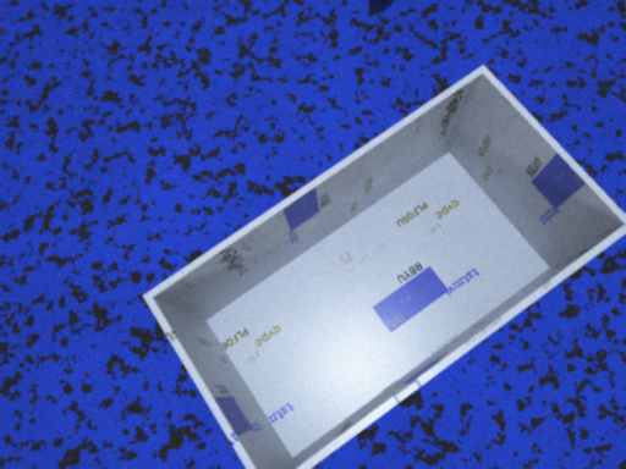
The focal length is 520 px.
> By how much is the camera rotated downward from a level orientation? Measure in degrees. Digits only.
74
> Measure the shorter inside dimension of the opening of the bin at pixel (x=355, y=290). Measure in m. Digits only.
0.09
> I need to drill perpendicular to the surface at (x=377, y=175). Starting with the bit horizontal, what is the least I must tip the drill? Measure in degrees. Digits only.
0
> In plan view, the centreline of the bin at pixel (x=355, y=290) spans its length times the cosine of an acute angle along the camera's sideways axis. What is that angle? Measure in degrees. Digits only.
35
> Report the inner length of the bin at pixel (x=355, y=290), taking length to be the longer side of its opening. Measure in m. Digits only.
0.18
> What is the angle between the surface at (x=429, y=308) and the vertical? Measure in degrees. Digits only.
90
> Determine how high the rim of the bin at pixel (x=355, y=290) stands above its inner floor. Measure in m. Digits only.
0.09
